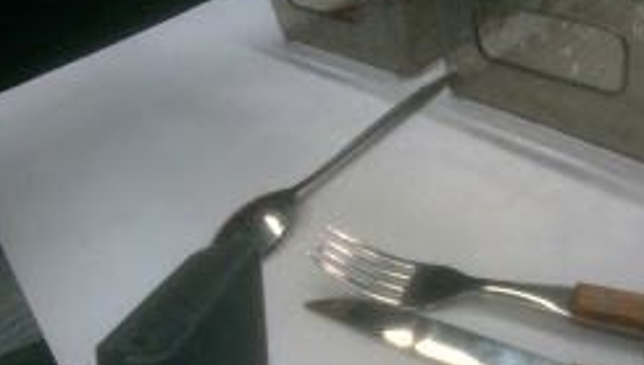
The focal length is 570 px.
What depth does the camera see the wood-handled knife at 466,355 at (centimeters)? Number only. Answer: 19.0
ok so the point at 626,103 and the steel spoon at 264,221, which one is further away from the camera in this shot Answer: steel spoon at 264,221
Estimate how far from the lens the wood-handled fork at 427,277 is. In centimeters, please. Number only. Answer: 22.4
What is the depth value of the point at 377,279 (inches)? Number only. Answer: 9.2
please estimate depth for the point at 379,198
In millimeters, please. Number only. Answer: 276
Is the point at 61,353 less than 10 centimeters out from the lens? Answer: no
